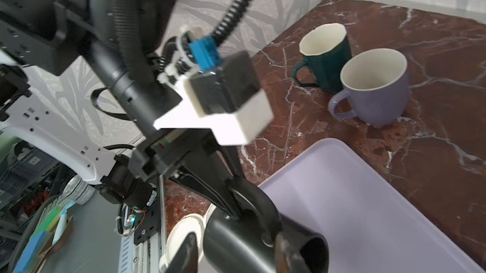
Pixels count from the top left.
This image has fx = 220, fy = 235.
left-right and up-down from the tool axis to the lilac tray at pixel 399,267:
19.0 centimeters right, 17.5 centimeters down
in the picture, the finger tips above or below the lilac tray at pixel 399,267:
above
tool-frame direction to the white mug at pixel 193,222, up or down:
down
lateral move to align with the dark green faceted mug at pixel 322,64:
15.7 centimeters right
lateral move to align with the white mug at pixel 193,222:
6.5 centimeters left
